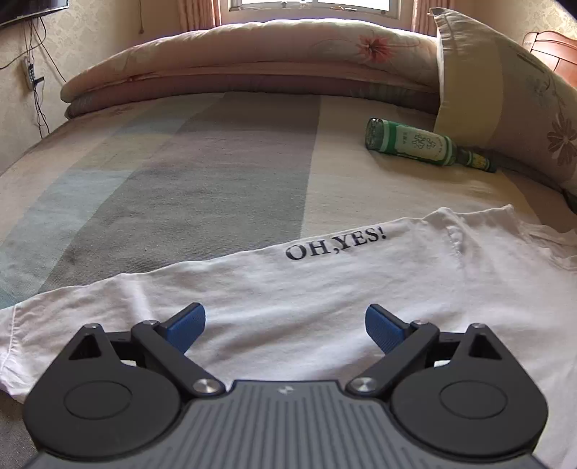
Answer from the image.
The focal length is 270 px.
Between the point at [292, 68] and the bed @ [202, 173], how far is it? Estimated: 42.8cm.
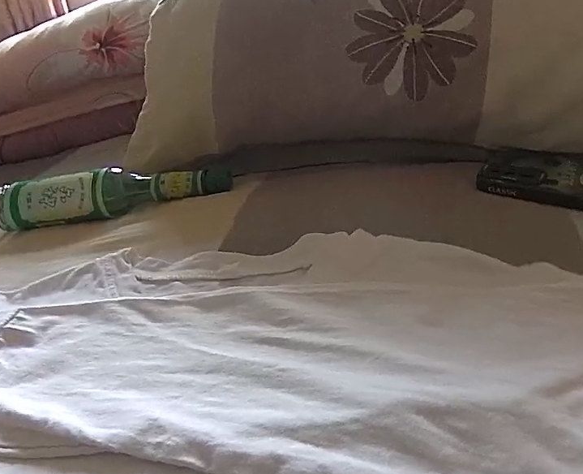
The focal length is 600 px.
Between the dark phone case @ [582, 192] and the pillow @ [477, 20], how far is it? Estimated: 16.3cm.
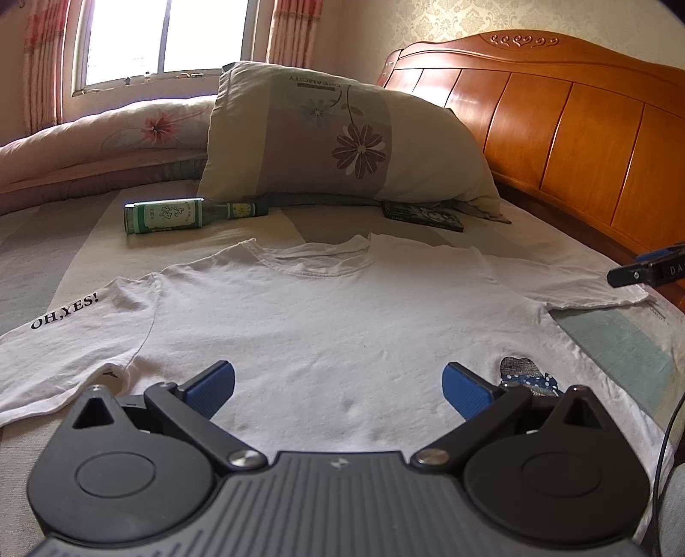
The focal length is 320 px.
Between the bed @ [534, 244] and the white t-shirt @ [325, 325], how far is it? Estimated: 53.3cm.
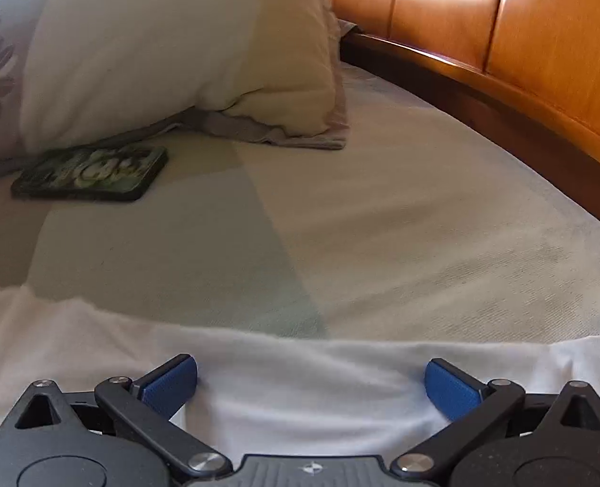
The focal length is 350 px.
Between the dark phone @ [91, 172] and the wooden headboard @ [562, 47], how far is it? Estimated: 52.0cm.
